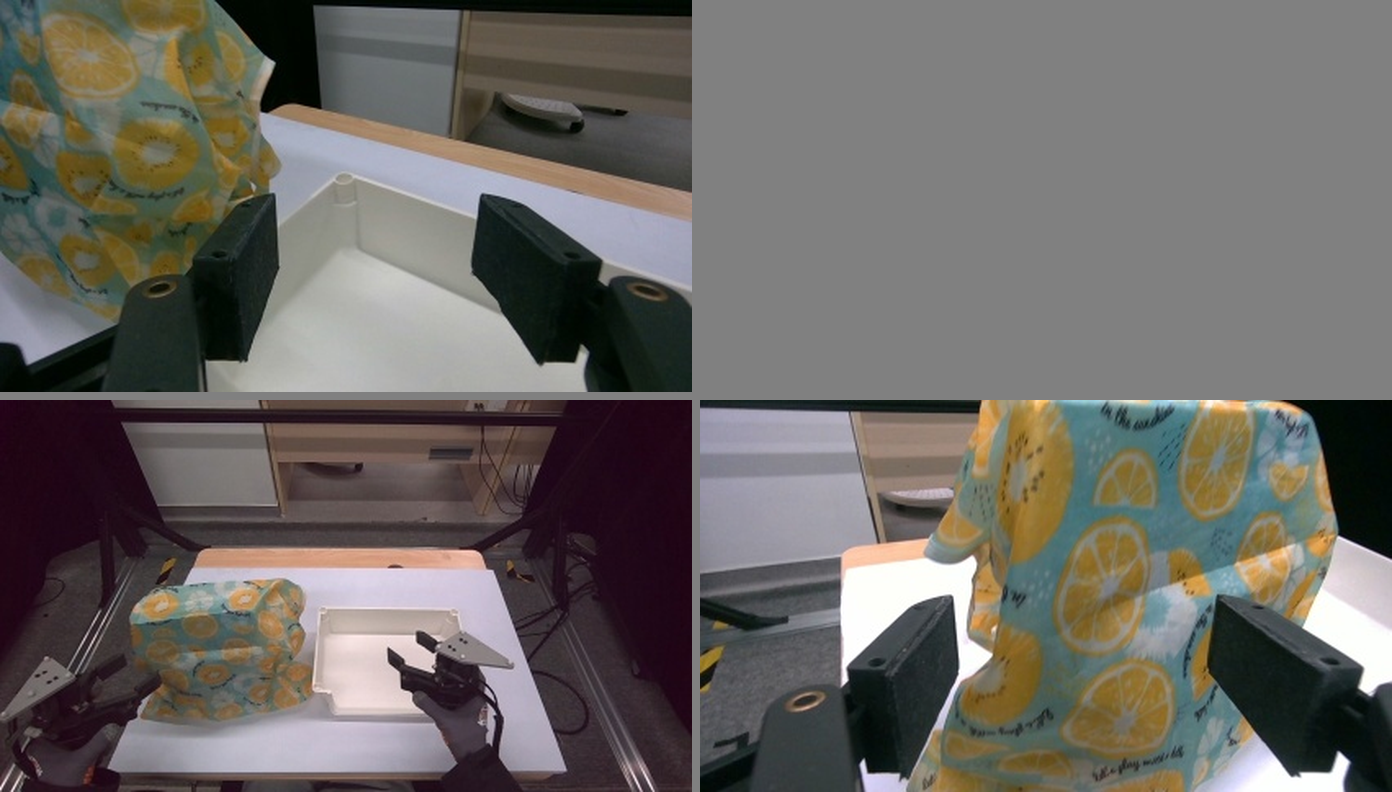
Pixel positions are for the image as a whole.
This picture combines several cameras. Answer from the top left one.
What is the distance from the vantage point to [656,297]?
0.062m

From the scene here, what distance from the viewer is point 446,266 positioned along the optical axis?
1.001 feet

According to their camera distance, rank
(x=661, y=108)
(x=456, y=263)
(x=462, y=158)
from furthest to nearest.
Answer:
(x=661, y=108)
(x=462, y=158)
(x=456, y=263)

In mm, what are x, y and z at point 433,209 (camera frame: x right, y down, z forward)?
(71, 11, 288)

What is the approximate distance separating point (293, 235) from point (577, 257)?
9.63 inches

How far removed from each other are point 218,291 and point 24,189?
10.73 inches

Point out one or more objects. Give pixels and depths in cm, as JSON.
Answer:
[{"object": "white plastic tray", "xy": [425, 246], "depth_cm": 30.9}]

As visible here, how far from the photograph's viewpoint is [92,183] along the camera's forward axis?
0.216 meters

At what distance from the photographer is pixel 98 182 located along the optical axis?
214 millimetres

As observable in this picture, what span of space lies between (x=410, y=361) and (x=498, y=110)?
1981mm

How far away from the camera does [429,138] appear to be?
57.8cm

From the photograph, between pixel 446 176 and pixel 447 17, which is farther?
pixel 447 17

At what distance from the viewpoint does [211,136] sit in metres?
0.269

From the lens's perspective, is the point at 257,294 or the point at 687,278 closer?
the point at 257,294

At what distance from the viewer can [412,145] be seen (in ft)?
1.832

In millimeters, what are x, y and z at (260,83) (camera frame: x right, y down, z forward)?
(-60, -79, 249)

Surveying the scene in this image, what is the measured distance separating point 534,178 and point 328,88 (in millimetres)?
1522

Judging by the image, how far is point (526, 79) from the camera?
1325mm
